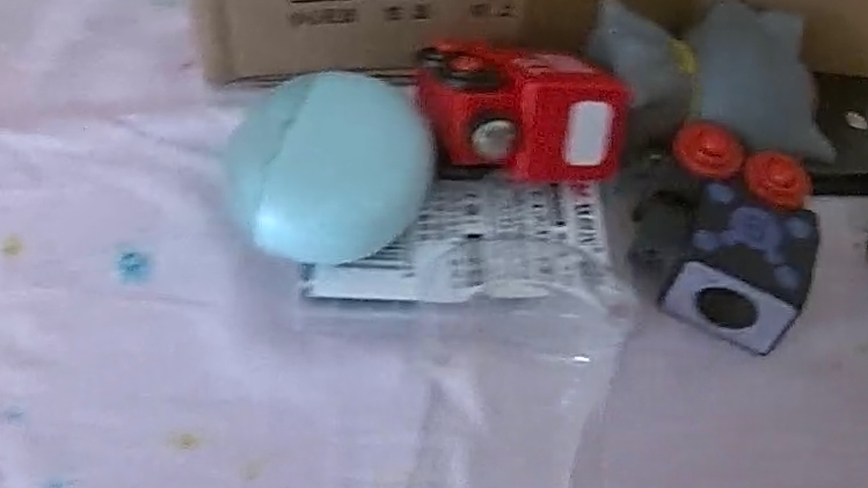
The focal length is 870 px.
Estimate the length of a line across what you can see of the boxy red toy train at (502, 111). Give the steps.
Actual span: about 5.6 cm
Opposite edges: (416, 97), (626, 132)
Span in the image = sqrt((626 - 416)^2 + (132 - 97)^2) = 213 px
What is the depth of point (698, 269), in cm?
19.7
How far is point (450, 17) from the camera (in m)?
0.235
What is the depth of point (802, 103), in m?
0.216
